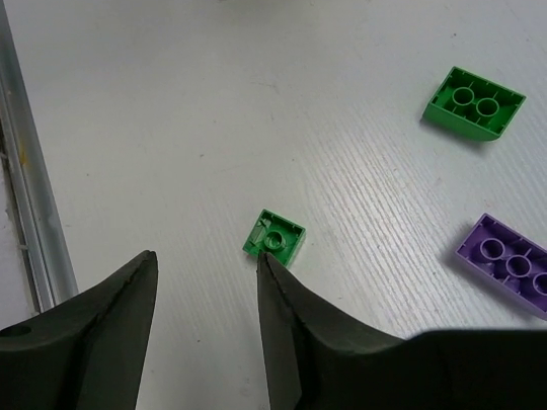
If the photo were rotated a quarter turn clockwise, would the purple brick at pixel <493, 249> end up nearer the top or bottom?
bottom
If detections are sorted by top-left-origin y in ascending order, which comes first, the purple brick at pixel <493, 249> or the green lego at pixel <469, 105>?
the green lego
